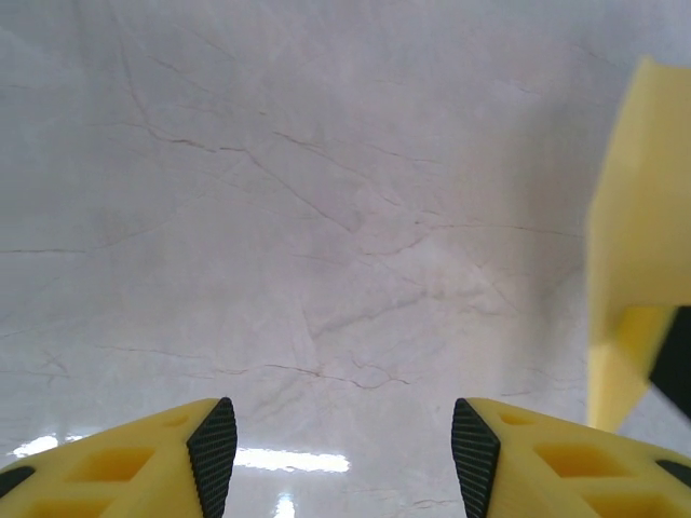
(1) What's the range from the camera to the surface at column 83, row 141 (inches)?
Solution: 5.8 inches.
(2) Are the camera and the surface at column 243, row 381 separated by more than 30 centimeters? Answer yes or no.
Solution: No.
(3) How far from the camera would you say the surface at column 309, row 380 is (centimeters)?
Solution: 19.2 centimeters.
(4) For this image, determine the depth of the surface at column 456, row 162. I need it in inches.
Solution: 8.9 inches.
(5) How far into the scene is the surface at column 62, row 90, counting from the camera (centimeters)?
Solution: 14.4 centimeters.
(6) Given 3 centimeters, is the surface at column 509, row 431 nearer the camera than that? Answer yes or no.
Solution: No.
